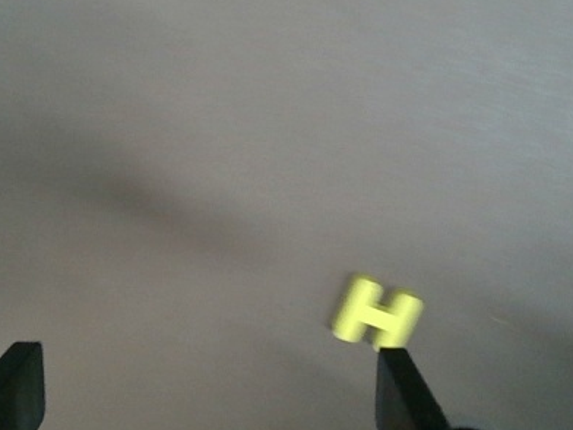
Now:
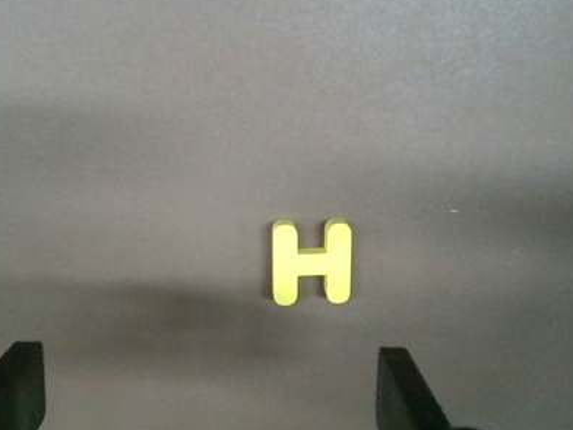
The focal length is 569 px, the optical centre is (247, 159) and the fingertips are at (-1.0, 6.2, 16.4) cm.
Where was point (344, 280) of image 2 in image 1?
[398, 339]
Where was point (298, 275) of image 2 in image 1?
[364, 322]
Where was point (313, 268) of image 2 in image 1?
[379, 322]
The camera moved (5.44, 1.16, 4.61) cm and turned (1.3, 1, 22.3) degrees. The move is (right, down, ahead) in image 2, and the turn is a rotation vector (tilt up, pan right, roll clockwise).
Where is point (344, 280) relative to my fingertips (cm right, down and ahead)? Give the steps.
Match in image 1: (398, 339)
Lens distortion: small
Without the rotation = (398, 339) rotated by (-1.3, -1, -22.3) degrees = (448, 283)
Parallax in x = 448 - 344 = 104 px
Pixels from centre = 448 - 247 = 201 px
Depth = (focal length * move right - pixels from centre * move ahead) / parallax = (569 * 5.44 - 201 * 4.61) / 104 = (3095.36 - 926.61) / 104 = 2168.75 / 104 = 20.9 cm
Right of the camera = (x - centre x) * depth / focal length = (344 - 247) * 20.9 / 569 = 3.6 cm
Down from the camera = (y - centre y) * depth / focal length = (280 - 159) * 20.9 / 569 = 4.4 cm
From the fingertips = (right, down, depth) - fingertips = (3.6, 4.4, 20.9) - (-1.0, 6.2, 16.4) = (4.6, -1.8, 4.5) cm
Is that point where the fingertips would close? no
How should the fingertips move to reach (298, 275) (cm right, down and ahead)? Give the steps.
Match in image 1: (364, 322)
Lens distortion: small
Without the rotation = (364, 322) rotated by (-1.3, -1, -22.3) degrees = (410, 280)
Parallax in x = 410 - 298 = 112 px
Pixels from centre = 410 - 247 = 163 px
Depth = (focal length * move right - pixels from centre * move ahead) / parallax = (569 * 5.44 - 163 * 4.61) / 112 = (3095.36 - 751.43) / 112 = 2343.93 / 112 = 20.9 cm
Right of the camera = (x - centre x) * depth / focal length = (298 - 247) * 20.9 / 569 = 1.9 cm
Down from the camera = (y - centre y) * depth / focal length = (275 - 159) * 20.9 / 569 = 4.3 cm
From the fingertips = (right, down, depth) - fingertips = (1.9, 4.3, 20.9) - (-1.0, 6.2, 16.4) = (2.9, -1.9, 4.5) cm
Is that point where the fingertips would close? no
